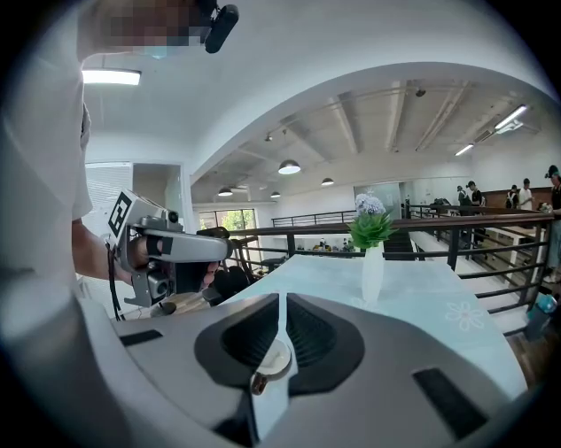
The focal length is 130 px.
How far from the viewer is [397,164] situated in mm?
4165

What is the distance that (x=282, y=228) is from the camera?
129.3 cm

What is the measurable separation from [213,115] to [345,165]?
5.240 m

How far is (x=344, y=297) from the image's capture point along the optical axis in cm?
46.2

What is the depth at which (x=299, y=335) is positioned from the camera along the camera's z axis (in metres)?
0.082

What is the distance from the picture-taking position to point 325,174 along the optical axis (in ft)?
18.193

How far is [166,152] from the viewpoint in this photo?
192.1 cm

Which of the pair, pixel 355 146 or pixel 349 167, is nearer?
pixel 355 146

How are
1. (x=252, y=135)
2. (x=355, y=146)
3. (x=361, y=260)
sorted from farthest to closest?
(x=355, y=146) → (x=252, y=135) → (x=361, y=260)

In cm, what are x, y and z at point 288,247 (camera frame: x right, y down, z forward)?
(7.7, 22.8, 128.2)

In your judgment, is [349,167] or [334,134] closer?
[334,134]

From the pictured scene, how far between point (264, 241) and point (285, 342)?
5.983 meters

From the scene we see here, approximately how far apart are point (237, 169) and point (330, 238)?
15.393ft

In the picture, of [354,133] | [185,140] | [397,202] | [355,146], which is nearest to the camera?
[185,140]

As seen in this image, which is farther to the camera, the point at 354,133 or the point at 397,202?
the point at 397,202

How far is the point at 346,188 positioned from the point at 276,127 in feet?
12.745

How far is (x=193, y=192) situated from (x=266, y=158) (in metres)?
3.009

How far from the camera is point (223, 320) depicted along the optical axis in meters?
0.061

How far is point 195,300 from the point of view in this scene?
6.979 feet

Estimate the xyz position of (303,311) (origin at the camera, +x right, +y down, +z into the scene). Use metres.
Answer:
(0.016, 0.059, 0.081)

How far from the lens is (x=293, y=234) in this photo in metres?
1.213

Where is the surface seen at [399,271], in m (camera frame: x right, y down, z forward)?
(0.617, 0.245, 0.536)

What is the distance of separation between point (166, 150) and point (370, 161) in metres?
6.611
